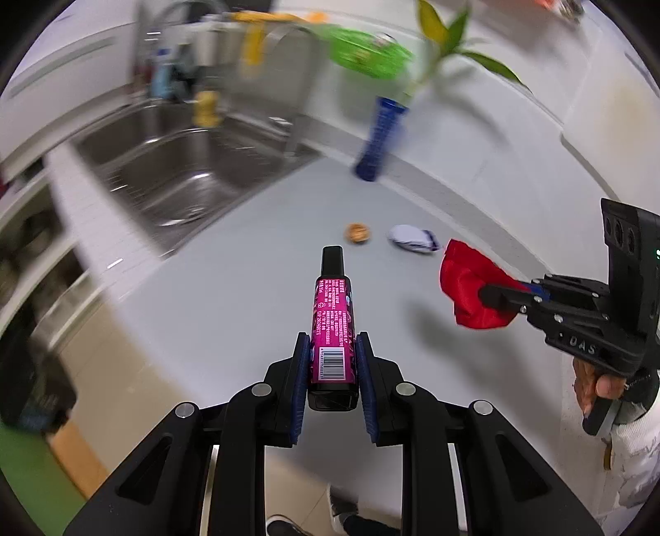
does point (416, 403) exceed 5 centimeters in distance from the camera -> yes
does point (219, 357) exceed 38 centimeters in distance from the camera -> no
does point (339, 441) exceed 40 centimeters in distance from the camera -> no
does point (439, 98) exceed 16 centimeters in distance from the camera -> yes
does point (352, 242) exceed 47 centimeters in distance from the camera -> no
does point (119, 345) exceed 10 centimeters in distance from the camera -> yes
